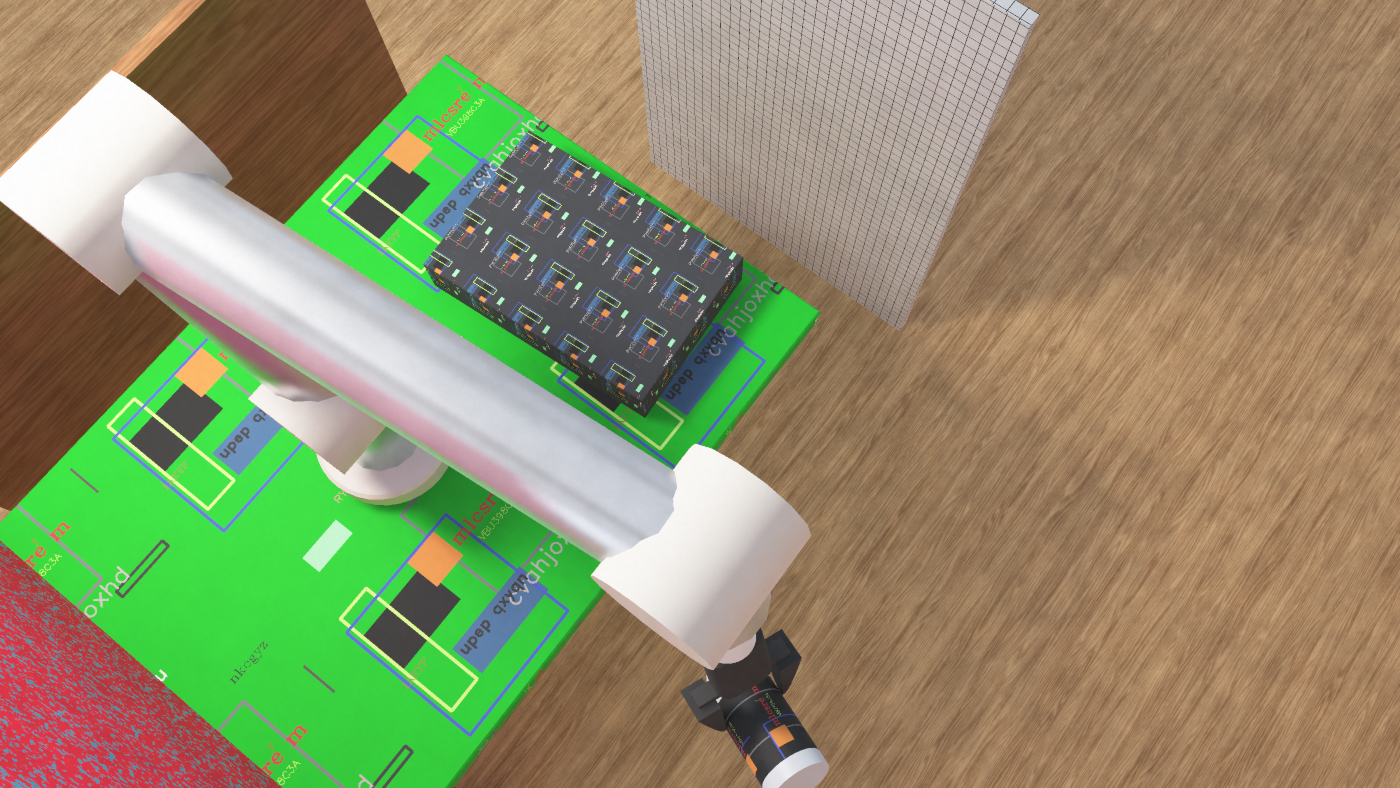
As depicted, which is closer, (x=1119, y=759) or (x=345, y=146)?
(x=345, y=146)

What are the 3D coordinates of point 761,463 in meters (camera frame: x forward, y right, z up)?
(2.062, 0.107, -0.121)

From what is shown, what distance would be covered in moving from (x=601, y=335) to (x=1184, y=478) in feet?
4.14

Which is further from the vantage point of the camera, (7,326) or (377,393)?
(7,326)

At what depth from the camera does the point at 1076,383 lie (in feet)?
6.90

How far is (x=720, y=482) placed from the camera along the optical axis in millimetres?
806

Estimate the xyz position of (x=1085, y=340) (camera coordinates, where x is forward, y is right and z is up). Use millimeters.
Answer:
(2127, 695, 96)

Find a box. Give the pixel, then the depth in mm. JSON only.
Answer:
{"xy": [586, 272], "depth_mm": 1261}

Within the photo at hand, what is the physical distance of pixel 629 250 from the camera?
1.27m

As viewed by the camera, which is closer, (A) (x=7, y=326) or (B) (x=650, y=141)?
(A) (x=7, y=326)

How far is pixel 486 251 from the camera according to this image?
1269 mm

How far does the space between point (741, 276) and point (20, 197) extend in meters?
0.72

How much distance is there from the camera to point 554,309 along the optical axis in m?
1.25

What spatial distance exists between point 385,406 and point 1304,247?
75.87 inches

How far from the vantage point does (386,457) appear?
118.6 cm

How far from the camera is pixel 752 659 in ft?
3.13

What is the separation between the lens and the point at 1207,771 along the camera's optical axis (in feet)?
6.23

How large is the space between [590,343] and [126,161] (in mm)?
520
